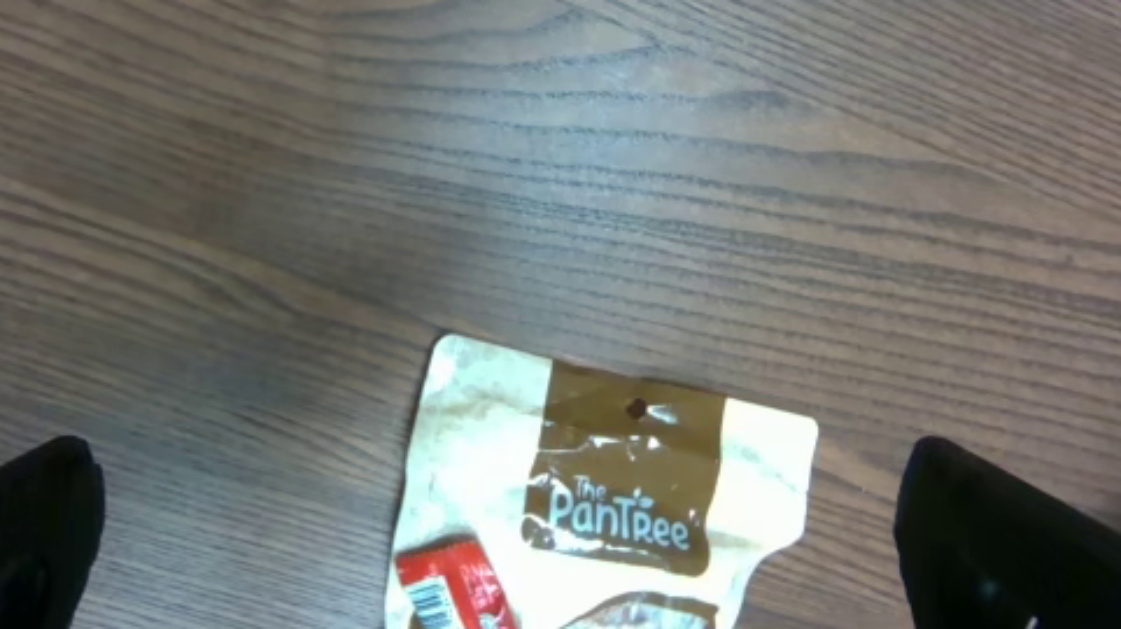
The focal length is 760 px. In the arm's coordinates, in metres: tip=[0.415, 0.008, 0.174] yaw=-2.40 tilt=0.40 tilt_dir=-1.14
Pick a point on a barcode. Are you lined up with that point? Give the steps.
Barcode: at (429, 597)
Going straight down, the gripper lands at: (422, 269)
Error right in the picture ~ 0.003 m
Error up in the picture ~ -0.114 m
Picture right, in the arm's axes = (cos(yaw), sin(yaw)) = (cos(-2.40), sin(-2.40)) = (-0.737, -0.675)
Picture up, in the arm's axes = (-sin(yaw), cos(yaw)) = (0.675, -0.737)
Move = error right * picture right + error up * picture up = 0.003 * (-0.737, -0.675) + (-0.114) * (0.675, -0.737) = (-0.079, 0.082) m
Target = tip + move = (0.415, 0.008) + (-0.079, 0.082) = (0.336, 0.090) m
Length of the move = sqrt((-0.079)**2 + 0.082**2) = 0.114 m
Lined up (within 0.02 m)? 0.114 >= 0.02, so no
